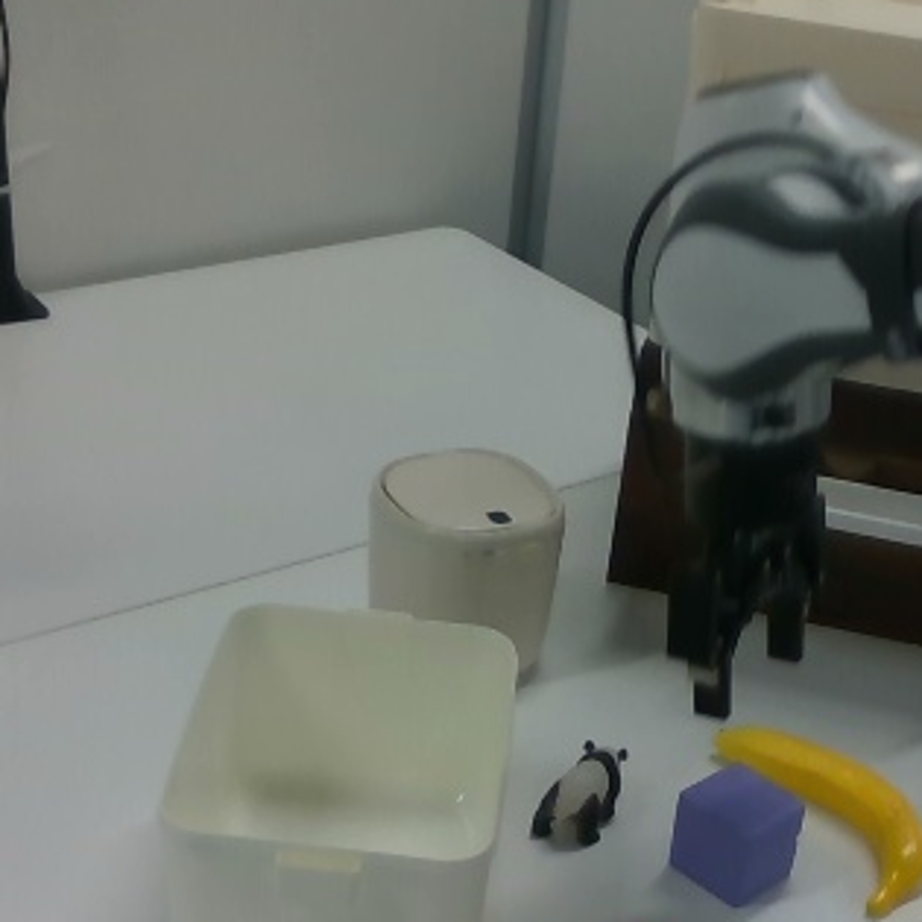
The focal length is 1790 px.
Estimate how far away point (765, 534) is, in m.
1.025
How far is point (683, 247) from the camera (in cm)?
82.5
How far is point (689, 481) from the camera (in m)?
1.013
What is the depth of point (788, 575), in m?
1.068
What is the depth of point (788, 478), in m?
0.985
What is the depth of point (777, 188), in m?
0.826
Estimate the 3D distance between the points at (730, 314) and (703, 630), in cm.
22.6
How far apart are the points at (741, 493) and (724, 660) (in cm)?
9.6
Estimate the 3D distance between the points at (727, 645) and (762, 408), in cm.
13.8
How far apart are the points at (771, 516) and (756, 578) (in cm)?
4.0
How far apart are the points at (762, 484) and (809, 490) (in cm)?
3.3
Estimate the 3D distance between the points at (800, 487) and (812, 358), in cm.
19.1
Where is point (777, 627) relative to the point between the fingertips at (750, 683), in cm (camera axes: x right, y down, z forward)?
2.0, -3.4, 2.7
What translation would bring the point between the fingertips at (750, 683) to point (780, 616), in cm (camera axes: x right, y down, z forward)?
2.1, -4.1, 2.2
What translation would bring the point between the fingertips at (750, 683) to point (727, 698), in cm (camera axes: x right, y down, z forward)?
-2.0, 0.8, -4.7
